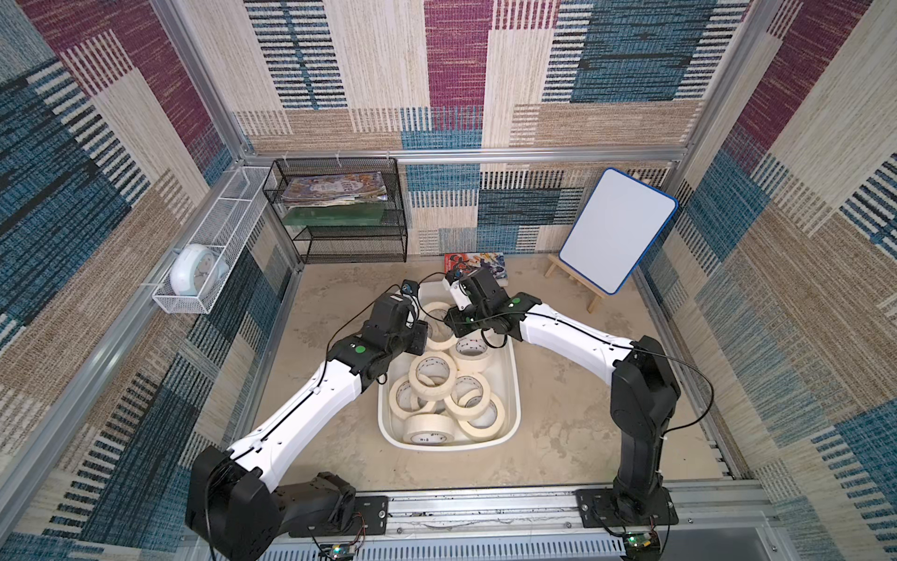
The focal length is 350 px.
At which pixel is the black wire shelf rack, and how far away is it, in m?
(352, 206), 0.829 m
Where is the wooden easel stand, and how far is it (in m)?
(566, 269), 1.088 m
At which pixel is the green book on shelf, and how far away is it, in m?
(360, 213), 1.041 m
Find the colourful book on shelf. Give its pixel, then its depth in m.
(359, 186), 0.878 m
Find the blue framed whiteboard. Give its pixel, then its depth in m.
(621, 215), 0.877 m
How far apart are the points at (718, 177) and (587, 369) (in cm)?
68.7
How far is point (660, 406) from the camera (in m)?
0.51
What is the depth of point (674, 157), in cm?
97.3
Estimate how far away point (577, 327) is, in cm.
56.8
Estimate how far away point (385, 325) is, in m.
0.60
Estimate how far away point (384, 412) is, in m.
0.81
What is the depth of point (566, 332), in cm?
57.2
